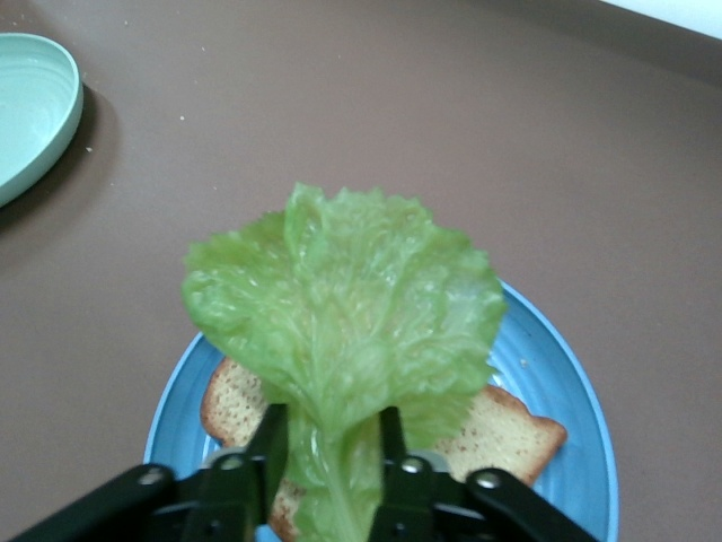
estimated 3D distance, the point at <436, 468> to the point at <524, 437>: 7.6 centimetres
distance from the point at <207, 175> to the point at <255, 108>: 6.9 centimetres
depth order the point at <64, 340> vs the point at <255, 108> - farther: the point at <255, 108>
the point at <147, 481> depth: 10.8 centimetres
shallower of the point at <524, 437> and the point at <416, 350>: the point at <416, 350>
